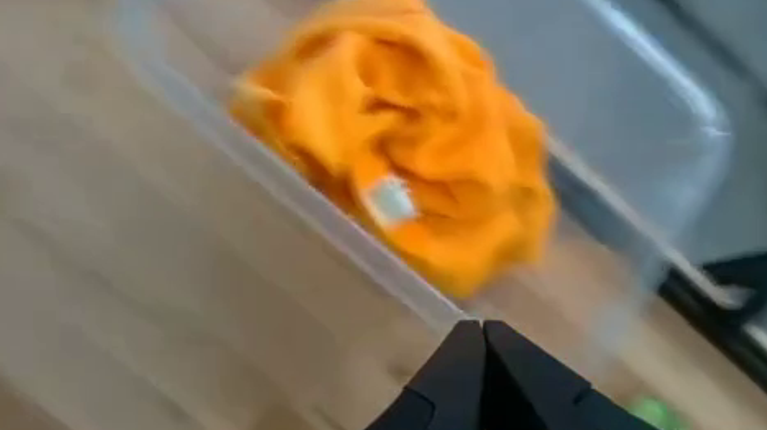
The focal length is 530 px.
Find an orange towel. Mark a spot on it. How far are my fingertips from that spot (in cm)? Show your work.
Where the fingertips would meet: pixel (488, 343), depth ≈ 10.9 cm
Orange towel: pixel (378, 102), depth ≈ 26.1 cm
Ahead = object depth − fingertip depth = 26.1 − 10.9 = 15.2 cm
Right of the fingertips ≈ -3.9 cm
Down from the fingertips ≈ -9.2 cm
Distance = √(ahead² + right² + down²) = √(15.2² + (-3.9)² + (-9.2)²) = 18.2 cm
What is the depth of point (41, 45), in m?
0.332
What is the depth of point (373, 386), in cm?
35.0
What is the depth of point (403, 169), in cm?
27.5
